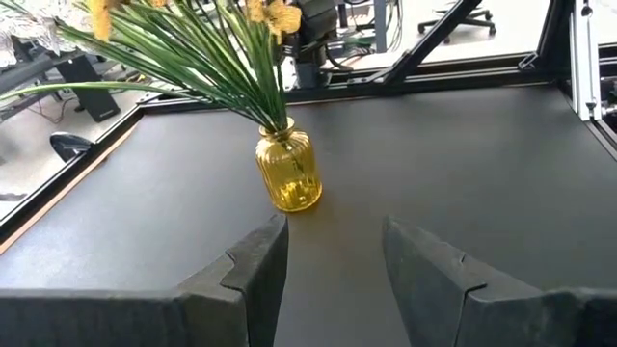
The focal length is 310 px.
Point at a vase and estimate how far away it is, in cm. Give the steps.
Pixel: (283, 150)
Endpoints: (262, 175), (313, 157)
Size in pixels = sqrt((313 - 262)**2 + (175 - 157)**2) = 54 px
Physical size ~ 5.6 cm
Distance from the camera = focal length * physical size / size in pixels = 310 * 5.6 / 54 = 32.1 cm
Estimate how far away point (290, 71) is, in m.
0.565
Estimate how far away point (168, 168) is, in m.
0.479
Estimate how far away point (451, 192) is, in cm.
32.9
